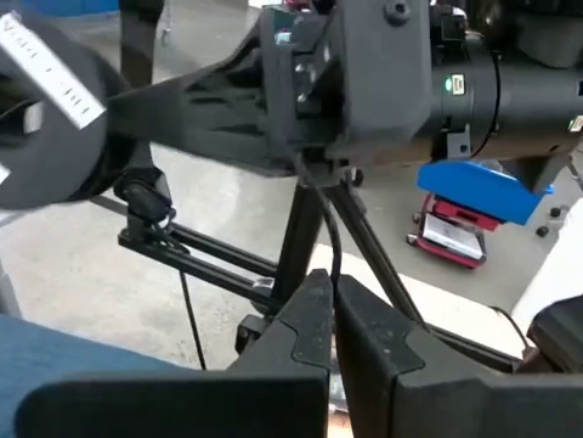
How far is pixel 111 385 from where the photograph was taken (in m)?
0.034

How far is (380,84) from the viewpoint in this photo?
0.085 metres

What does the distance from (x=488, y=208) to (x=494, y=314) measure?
4.310 feet

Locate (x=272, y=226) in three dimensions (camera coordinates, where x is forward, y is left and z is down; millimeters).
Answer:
(1949, 92, 39)

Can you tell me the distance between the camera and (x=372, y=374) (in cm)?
7.0

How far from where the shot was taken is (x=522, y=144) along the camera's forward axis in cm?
17.1

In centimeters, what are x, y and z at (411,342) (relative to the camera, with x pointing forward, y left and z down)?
(6.6, -2.0, 2.1)

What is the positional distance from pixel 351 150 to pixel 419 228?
2.107m

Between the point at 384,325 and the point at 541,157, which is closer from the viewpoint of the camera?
the point at 384,325

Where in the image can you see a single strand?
[335,253]

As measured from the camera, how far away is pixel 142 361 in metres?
0.563

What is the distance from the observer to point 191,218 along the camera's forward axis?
1.881 meters

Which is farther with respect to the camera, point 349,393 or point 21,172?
point 21,172

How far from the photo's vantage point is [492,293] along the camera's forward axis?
1848mm

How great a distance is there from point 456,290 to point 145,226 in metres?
1.614

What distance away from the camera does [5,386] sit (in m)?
0.520

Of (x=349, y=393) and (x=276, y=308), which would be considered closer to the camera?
(x=349, y=393)

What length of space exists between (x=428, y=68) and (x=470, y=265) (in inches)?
81.66
